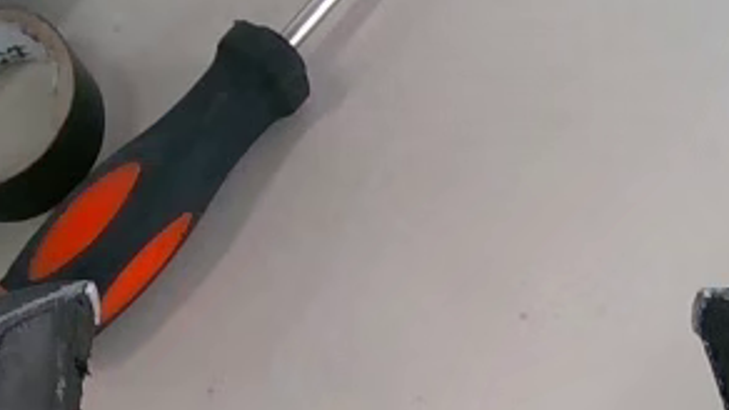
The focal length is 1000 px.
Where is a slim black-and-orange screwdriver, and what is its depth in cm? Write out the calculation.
Location: (128, 218)
Opposite edges: (240, 23), (309, 86)
Size in the image = √((309 − 240)² + (86 − 23)²) = 93 px
Real size ≈ 2.1 cm
Depth = focal length × real size / size in the image = 1000 × 2.1 / 93 = 22.6 cm
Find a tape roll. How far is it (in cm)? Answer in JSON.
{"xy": [1, 111], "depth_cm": 25.0}
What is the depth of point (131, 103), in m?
0.254
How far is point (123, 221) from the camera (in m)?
0.214
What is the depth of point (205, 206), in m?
0.228
